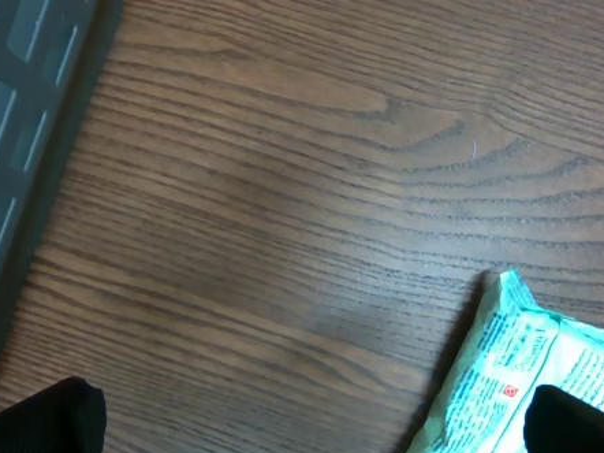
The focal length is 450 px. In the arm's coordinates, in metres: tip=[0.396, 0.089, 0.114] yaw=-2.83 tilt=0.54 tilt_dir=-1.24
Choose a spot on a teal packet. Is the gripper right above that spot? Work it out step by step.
Teal packet: pixel (529, 349)
Going straight down, the gripper lands at: (311, 338)
Gap right in the image: about 0.090 m
Gap up in the image: about -0.001 m
Image right, in the arm's axes = (cos(yaw), sin(yaw)) = (cos(-2.83), sin(-2.83)) = (-0.952, -0.307)
Image up, in the arm's axes = (-sin(yaw), cos(yaw)) = (0.307, -0.952)
Move = gap right * image right + gap up * image up = 0.090 * (-0.952, -0.307) + (-0.001) * (0.307, -0.952) = (-0.086, -0.027) m
New position = tip + move = (0.396, 0.089) + (-0.086, -0.027) = (0.310, 0.062) m
Distance to move = sqrt((-0.086)^2 + (-0.027)^2) = 0.090 m
Lined up (within 0.02 m)? 0.090 >= 0.02, so no
